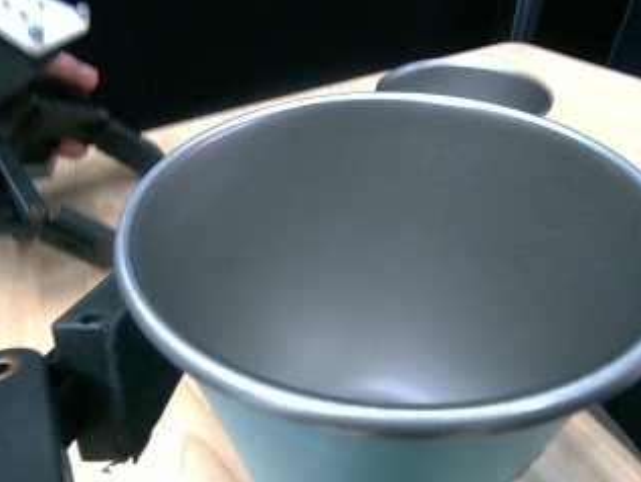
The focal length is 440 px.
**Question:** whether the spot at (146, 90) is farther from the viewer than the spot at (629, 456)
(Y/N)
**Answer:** Y.

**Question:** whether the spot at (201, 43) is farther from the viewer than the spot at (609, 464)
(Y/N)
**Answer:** Y.

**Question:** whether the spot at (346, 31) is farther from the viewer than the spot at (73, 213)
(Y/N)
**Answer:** Y.

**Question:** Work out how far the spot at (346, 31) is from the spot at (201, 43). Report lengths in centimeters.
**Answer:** 34.5cm.

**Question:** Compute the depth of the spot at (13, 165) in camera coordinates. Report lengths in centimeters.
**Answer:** 21.6cm.

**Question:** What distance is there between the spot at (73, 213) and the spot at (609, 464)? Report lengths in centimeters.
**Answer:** 25.3cm.

